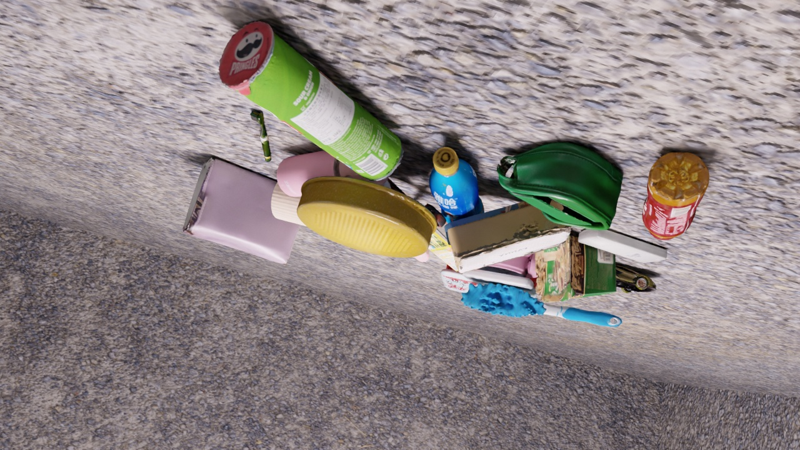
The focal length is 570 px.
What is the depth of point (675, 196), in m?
0.637
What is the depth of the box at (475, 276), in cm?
121.5
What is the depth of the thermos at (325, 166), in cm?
84.4
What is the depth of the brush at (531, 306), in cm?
112.4
